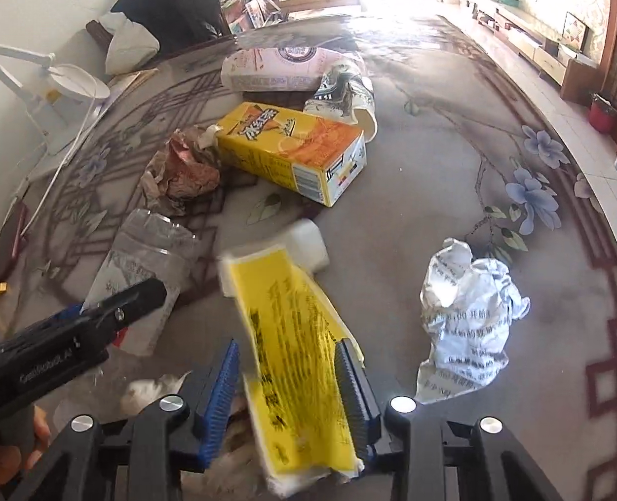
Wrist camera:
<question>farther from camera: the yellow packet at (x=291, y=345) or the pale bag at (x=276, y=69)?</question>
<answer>pale bag</answer>
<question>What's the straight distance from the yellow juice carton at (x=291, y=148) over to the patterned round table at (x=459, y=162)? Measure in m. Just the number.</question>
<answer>0.141</answer>
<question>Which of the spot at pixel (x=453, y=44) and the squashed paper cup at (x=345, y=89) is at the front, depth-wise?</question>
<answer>squashed paper cup at (x=345, y=89)</answer>
